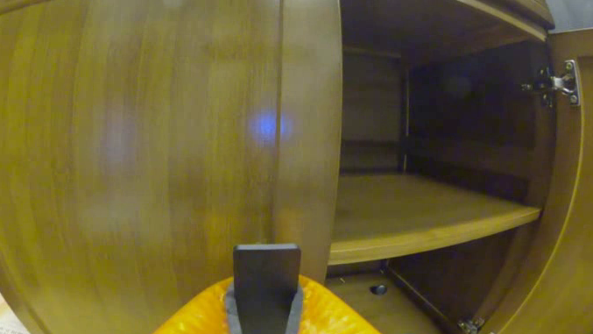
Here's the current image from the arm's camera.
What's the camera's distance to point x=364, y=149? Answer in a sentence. Point x=364, y=149 sits about 55.5 cm away.
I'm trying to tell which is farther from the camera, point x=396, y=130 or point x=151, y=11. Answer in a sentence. The farther one is point x=396, y=130.
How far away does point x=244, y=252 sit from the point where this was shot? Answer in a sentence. I'd say 12.2 cm.
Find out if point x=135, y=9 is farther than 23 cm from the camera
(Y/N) N
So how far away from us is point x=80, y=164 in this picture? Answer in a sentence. The depth is 12.6 cm.
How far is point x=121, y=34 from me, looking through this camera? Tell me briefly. Maybe 11.8 cm.
